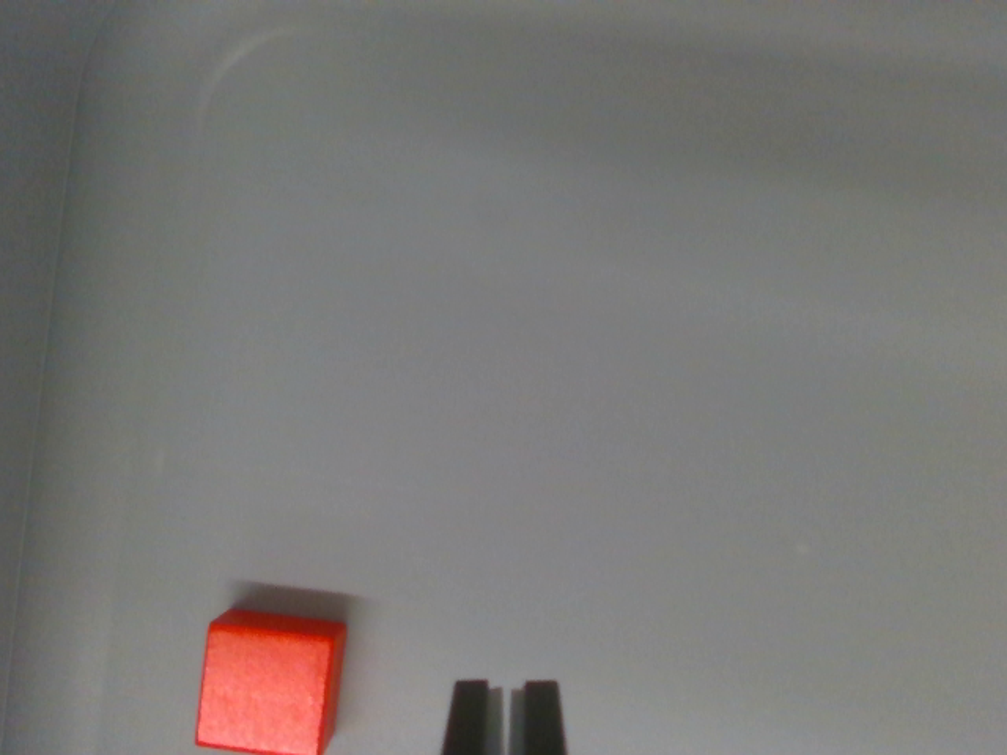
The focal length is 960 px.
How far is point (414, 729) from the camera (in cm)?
35.4
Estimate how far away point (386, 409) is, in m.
0.35
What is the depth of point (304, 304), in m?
0.35
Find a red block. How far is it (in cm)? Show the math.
Pixel: (271, 667)
Opposite edges: (203, 676), (338, 692)
Apparent size = √((338 − 203)² + (692 − 676)²) = 136 px
Physical size ≈ 4.6 cm
Distance = focal length × physical size ÷ apparent size = 960 × 4.6 ÷ 136 = 32.5 cm
